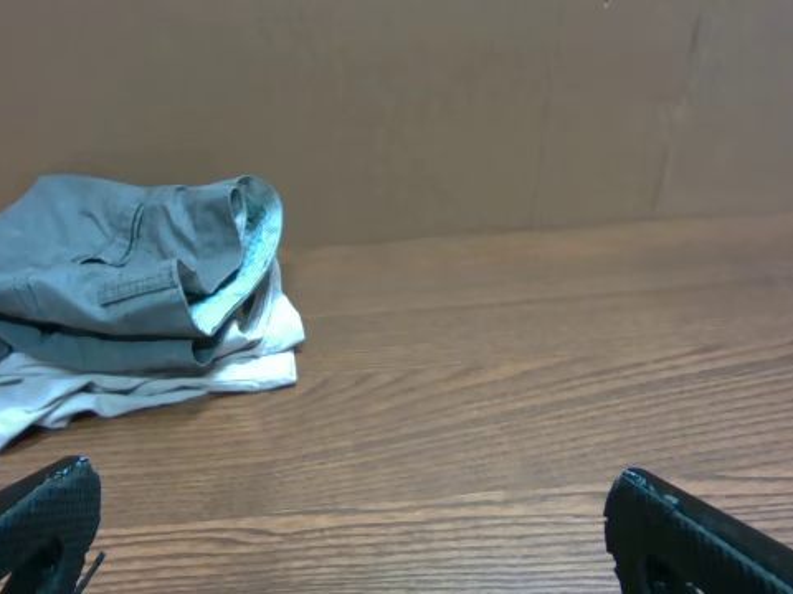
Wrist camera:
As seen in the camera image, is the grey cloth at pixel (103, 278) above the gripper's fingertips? Yes.
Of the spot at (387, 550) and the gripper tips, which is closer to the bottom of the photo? The spot at (387, 550) is closer to the bottom edge than the gripper tips.
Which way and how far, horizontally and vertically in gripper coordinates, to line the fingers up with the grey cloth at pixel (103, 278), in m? The gripper should go 0.159 m left and 0.064 m down.
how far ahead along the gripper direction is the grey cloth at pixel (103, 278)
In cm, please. The grey cloth at pixel (103, 278): 23.6 cm.
